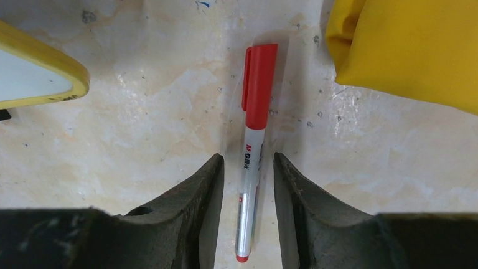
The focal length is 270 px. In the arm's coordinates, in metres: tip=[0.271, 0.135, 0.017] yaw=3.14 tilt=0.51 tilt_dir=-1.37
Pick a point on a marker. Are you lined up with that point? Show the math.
Marker: pixel (260, 56)
Going straight down, the gripper lands at: (248, 158)
Offset right in the picture ≈ 0.007 m
Offset up in the picture ≈ 0.057 m
Picture right, in the arm's axes = (cos(yaw), sin(yaw)) = (cos(3.14), sin(3.14)) = (-1.000, 0.002)
Picture up, in the arm's axes = (-sin(yaw), cos(yaw)) = (-0.002, -1.000)
Move = offset right × picture right + offset up × picture up = 0.007 × (-1.000, 0.002) + 0.057 × (-0.002, -1.000) = (-0.007, -0.057) m
Goal = tip + move = (0.271, 0.135) + (-0.007, -0.057) = (0.264, 0.078) m
Length of the move = √((-0.007)² + (-0.057)²) = 0.057 m
Lined up (within 0.02 m)? 0.057 ≥ 0.02, so no
